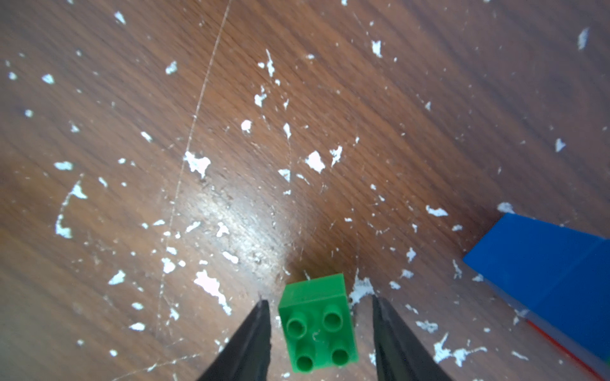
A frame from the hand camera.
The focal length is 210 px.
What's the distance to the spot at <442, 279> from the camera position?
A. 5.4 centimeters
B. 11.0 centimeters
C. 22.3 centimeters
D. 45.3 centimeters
B

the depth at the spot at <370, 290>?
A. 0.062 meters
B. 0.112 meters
B

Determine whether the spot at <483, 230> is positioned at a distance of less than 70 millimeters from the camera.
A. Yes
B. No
B

